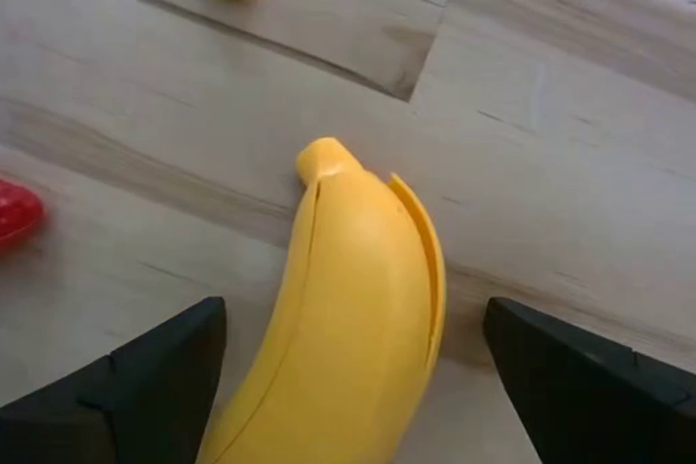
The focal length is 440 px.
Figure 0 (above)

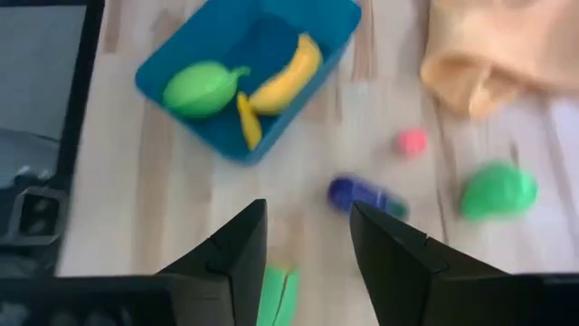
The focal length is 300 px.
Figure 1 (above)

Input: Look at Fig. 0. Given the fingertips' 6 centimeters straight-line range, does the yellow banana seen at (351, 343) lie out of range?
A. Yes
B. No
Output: B
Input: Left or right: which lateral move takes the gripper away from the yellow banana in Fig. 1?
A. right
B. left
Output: A
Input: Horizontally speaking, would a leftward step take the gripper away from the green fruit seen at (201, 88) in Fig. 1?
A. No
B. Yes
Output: A
